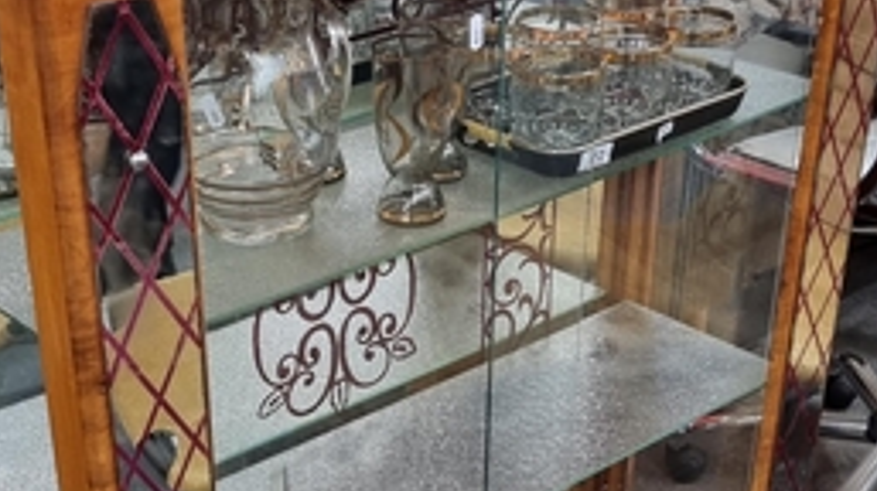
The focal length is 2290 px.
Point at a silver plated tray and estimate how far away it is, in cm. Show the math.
Location: (605, 144)
Edges: (465, 141), (742, 100)
Span in the image = sqrt((742 - 465)^2 + (141 - 100)^2) = 280 px
Physical span: about 26.4 cm
Distance from the camera = focal length * physical span / span in the image = 2290 * 26.4 / 280 = 215.9 cm
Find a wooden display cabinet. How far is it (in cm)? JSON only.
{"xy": [339, 387], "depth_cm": 207.6}
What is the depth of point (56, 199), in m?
1.63
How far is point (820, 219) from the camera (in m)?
2.27
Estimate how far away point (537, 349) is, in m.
2.35
